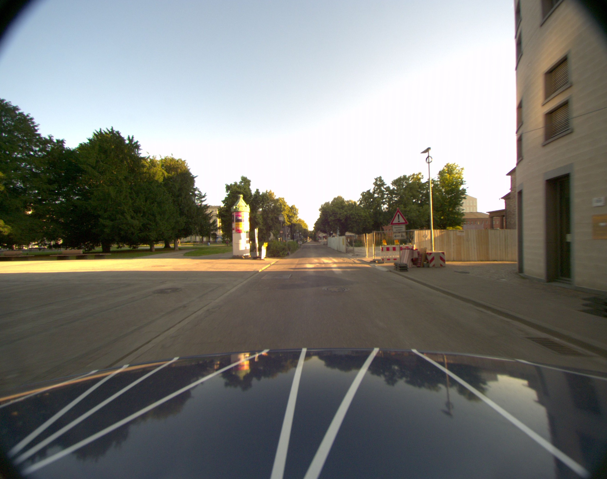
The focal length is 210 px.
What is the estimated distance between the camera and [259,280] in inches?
350

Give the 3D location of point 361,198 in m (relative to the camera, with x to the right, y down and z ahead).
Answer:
(15.28, -11.54, 56.98)

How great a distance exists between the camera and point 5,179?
1866 cm

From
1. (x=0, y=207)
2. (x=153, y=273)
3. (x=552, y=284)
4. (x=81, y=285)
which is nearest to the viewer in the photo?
(x=552, y=284)

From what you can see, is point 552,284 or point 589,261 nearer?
point 589,261

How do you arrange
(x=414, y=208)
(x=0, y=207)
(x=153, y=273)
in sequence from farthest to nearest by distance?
(x=414, y=208) → (x=0, y=207) → (x=153, y=273)

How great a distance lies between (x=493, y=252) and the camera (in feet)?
43.7

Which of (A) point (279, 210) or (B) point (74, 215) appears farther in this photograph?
(A) point (279, 210)

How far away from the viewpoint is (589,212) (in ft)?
17.0

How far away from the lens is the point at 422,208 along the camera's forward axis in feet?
171

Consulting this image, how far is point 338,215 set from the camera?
143ft

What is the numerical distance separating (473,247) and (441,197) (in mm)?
55042

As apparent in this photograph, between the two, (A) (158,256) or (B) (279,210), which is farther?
(B) (279,210)

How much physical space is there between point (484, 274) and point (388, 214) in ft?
126

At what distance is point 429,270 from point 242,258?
1305 centimetres

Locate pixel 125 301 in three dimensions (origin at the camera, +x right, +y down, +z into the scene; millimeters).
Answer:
(-4905, 1643, 5844)

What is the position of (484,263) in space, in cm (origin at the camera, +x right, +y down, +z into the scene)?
(1119, 133, 1324)

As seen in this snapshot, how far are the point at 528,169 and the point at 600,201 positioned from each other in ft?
8.44

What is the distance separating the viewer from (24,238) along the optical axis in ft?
71.0

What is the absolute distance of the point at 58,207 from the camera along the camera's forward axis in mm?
22016

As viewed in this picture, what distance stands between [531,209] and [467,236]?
7.16m

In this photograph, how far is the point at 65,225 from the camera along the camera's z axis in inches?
930

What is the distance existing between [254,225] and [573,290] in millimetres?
40093
